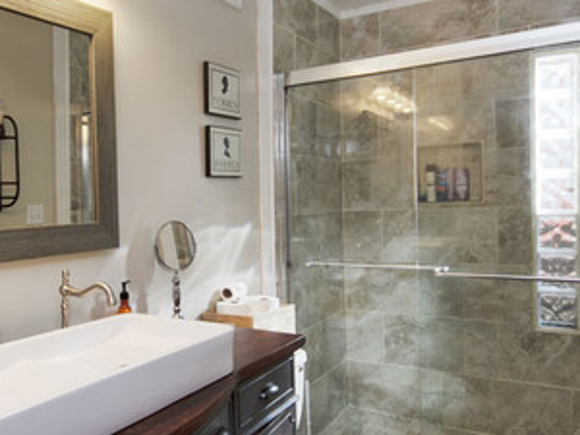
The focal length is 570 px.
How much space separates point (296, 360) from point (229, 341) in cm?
93

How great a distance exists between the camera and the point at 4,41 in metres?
1.40

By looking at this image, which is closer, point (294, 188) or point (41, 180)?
point (41, 180)

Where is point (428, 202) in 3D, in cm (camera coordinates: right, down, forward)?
(66, -8, 293)

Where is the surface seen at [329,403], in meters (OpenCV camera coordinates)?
(0.18, 0.95, 2.95)

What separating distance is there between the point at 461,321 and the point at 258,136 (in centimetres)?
135

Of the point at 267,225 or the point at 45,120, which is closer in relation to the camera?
the point at 45,120

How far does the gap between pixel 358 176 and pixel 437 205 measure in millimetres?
434

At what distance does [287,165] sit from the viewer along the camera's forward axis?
8.94 ft

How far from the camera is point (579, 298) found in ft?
8.78

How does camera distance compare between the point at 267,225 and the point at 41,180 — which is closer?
the point at 41,180

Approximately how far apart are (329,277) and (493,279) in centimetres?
77

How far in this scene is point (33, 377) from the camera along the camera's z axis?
1215 millimetres

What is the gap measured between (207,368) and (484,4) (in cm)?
265

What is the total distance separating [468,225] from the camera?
2851mm

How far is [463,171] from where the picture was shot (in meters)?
2.85

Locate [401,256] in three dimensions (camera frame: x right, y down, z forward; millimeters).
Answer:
(539, 197, 2964)

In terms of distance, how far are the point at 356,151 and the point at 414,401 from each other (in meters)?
1.31

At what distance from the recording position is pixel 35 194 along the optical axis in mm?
1472

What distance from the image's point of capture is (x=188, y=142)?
2.12m

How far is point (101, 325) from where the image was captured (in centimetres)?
149
